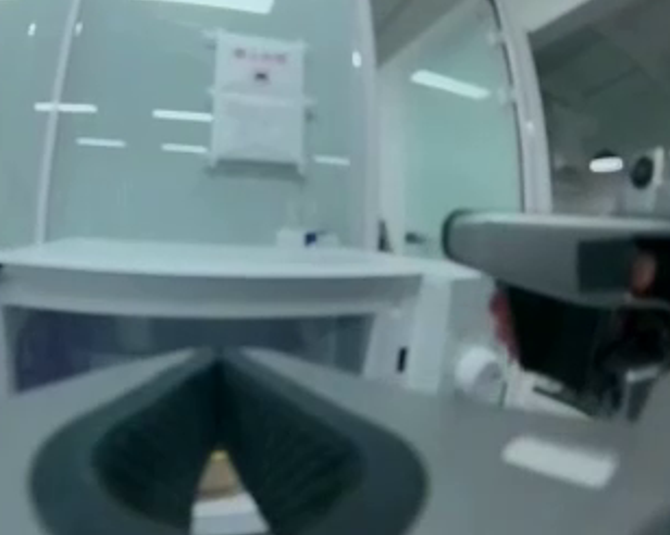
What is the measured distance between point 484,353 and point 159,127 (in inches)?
38.04

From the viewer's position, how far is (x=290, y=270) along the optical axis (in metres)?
0.25

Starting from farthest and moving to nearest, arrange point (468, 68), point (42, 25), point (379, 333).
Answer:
point (468, 68) → point (42, 25) → point (379, 333)

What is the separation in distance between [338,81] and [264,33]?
31.6 centimetres

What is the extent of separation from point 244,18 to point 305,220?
744 mm

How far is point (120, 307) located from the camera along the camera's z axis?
18.4 centimetres

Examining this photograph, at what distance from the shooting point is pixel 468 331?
0.28 metres

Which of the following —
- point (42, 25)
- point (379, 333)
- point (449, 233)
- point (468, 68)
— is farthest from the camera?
point (468, 68)

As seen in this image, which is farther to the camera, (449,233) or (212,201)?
(212,201)

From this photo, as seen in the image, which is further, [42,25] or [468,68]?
[468,68]

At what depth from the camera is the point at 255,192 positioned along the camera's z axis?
3.239 ft

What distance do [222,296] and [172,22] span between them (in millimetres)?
1084

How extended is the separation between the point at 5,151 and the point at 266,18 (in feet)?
3.33

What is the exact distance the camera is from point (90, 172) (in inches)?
29.40

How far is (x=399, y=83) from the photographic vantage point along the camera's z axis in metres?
1.30

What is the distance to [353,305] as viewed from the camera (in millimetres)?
260

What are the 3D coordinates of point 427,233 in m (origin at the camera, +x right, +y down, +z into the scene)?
(0.390, -0.133, 1.444)

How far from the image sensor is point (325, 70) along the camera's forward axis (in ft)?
3.44

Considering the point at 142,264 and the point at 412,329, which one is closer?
the point at 142,264

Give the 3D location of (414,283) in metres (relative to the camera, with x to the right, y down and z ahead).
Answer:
(0.064, 0.014, 0.280)

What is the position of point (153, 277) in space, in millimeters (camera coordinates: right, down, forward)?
(-113, 10, 188)

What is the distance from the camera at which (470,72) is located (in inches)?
59.03

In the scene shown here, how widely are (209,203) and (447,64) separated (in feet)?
4.28
